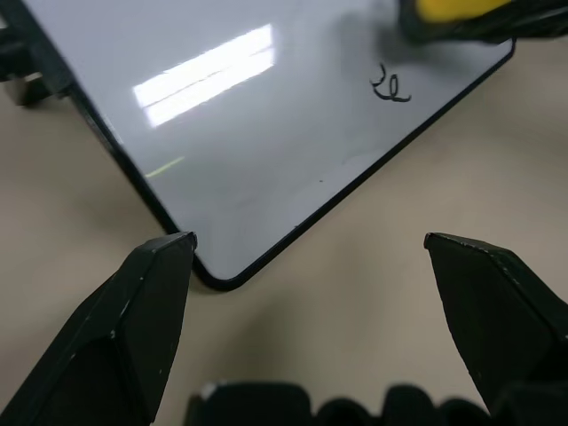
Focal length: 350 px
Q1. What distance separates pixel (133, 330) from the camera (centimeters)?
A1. 6.3 centimeters.

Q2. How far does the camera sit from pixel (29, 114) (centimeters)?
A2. 17.2 centimeters.

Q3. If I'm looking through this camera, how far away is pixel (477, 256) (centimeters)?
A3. 7.9 centimeters.

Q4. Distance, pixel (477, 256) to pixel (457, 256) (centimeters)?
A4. 1.0 centimeters.

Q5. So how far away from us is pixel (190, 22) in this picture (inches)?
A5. 5.0 inches.

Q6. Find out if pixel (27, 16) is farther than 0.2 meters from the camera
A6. Nope.

